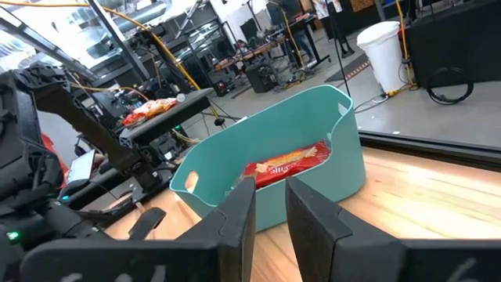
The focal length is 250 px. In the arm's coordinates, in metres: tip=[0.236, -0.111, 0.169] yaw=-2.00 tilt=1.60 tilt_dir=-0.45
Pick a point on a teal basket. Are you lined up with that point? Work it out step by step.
Teal basket: pixel (314, 169)
Spot straight below the gripper: below the image
Gap right in the image ≈ 0.027 m
Gap up in the image ≈ 0.193 m
Image right, in the arm's axes = (cos(yaw), sin(yaw)) = (cos(-2.00), sin(-2.00)) = (-0.416, -0.909)
Image up, in the arm's axes = (-sin(yaw), cos(yaw)) = (0.909, -0.416)
Move = gap right × image right + gap up × image up = 0.027 × (-0.416, -0.909) + 0.193 × (0.909, -0.416) = (0.164, -0.105) m
New position = tip + move = (0.236, -0.111) + (0.164, -0.105) = (0.400, -0.216) m
Distance to move = √(0.164² + (-0.105)²) = 0.195 m
Lined up (within 0.02 m)? 0.195 ≥ 0.02, so no
